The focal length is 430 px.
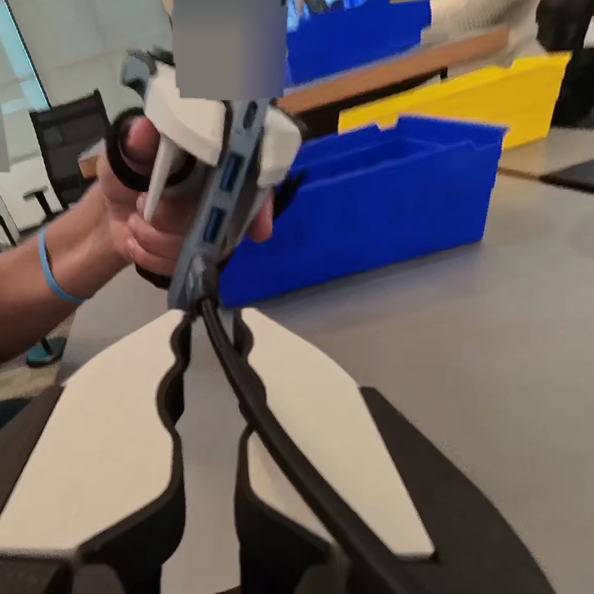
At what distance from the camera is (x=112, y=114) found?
455.8 cm

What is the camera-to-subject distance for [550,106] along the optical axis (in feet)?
2.397

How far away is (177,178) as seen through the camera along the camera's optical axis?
0.221m

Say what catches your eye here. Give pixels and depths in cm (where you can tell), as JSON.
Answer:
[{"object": "hub", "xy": [231, 172], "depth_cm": 15.5}, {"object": "black usb cable", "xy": [283, 444]}, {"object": "yellow bin", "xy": [467, 100], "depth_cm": 68.3}]

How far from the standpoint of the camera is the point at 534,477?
0.755 feet

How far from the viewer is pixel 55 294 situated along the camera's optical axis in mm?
339

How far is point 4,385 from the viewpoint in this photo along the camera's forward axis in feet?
5.700

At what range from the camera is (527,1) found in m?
0.974

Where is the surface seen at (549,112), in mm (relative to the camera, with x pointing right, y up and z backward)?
(342, 252, -736)

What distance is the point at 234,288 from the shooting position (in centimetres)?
43.1

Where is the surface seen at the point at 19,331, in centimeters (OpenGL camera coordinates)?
(-25.9, -3.2, -35.4)
